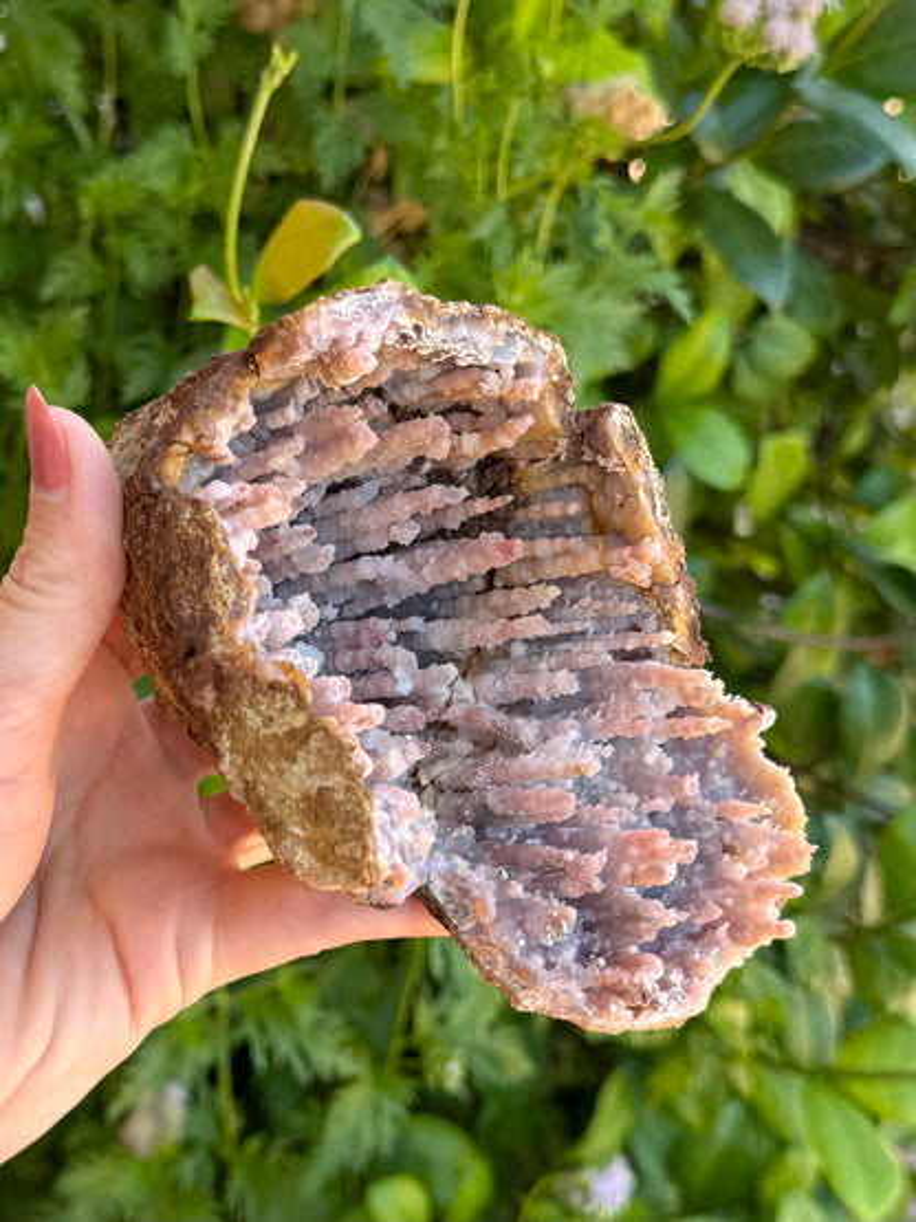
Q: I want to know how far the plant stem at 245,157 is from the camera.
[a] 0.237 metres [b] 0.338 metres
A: [b]
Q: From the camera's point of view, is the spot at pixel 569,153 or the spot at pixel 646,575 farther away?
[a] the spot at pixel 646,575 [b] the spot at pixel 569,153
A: [b]
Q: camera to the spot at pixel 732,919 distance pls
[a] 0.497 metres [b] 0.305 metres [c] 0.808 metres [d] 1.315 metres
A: [b]
